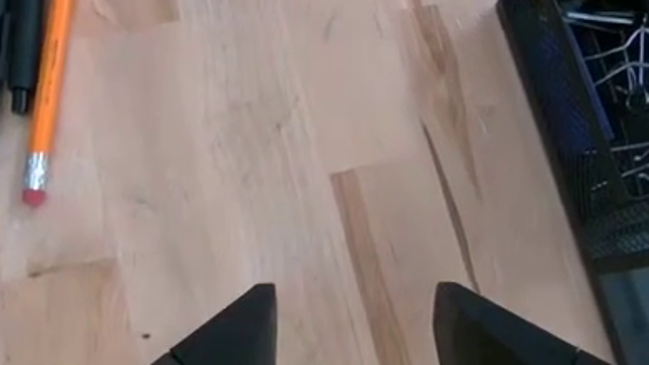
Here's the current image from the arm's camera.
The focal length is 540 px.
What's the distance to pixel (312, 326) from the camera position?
That's 20.2 cm.
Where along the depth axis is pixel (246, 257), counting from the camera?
About 20.7 cm.
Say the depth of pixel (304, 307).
About 20.4 cm from the camera.
